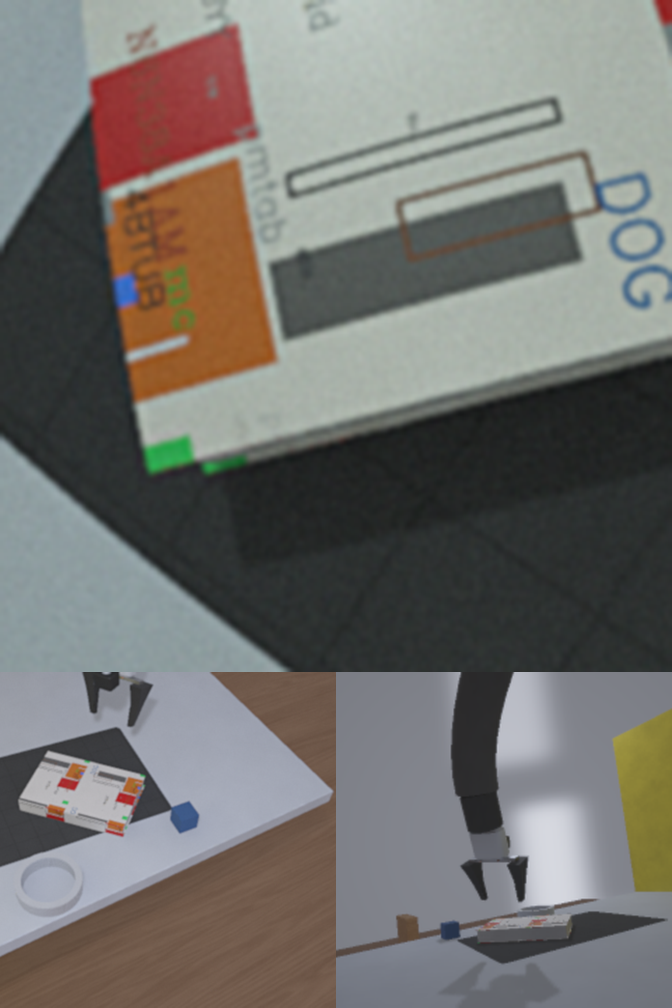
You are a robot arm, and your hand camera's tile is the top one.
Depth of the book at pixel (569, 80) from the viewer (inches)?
About 5.8in.
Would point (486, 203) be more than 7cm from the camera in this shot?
Yes.
